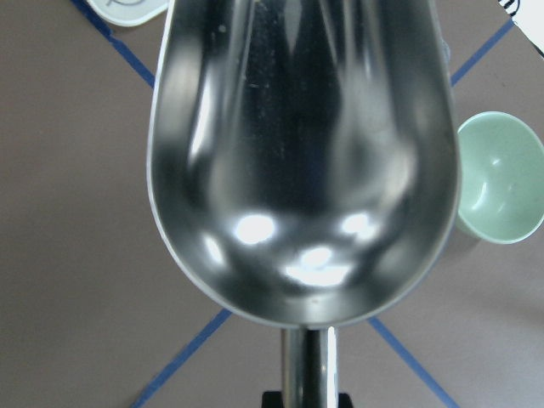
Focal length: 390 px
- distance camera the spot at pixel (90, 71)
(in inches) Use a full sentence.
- The estimated depth of the spot at pixel (90, 71) from the camera is 14.1 in.
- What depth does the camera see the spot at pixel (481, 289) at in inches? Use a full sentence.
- Measured from the camera, the spot at pixel (481, 289) is 17.5 in away.
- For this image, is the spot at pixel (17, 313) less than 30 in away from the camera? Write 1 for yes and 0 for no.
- 1
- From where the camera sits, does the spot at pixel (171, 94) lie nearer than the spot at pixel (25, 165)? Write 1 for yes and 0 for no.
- 1
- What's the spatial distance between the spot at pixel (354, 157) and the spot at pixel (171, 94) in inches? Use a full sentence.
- The actual distance between the spot at pixel (354, 157) and the spot at pixel (171, 94) is close to 2.7 in.
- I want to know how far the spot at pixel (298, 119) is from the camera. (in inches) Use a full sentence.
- Looking through the camera, the spot at pixel (298, 119) is about 5.6 in away.
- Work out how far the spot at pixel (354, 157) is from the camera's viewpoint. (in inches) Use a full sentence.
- The estimated depth of the spot at pixel (354, 157) from the camera is 5.6 in.
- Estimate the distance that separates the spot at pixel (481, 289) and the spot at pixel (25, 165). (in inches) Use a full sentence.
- The Euclidean distance from the spot at pixel (481, 289) to the spot at pixel (25, 165) measures 18.9 in.
